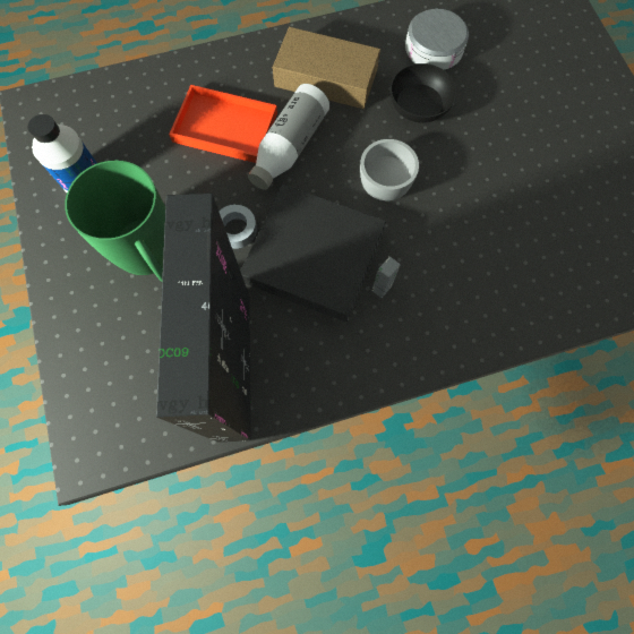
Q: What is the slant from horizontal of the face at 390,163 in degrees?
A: 1 degree
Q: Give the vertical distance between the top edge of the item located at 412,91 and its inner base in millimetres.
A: 25 mm
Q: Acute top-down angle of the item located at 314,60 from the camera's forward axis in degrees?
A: 73 degrees
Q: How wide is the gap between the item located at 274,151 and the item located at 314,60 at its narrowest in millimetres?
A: 19 mm
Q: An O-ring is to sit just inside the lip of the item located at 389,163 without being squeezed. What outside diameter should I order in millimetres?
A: 65 mm
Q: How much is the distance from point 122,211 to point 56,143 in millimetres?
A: 103 mm
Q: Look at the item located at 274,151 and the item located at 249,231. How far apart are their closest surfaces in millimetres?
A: 36 mm
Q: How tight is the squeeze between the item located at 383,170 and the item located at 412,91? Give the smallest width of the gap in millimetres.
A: 48 mm
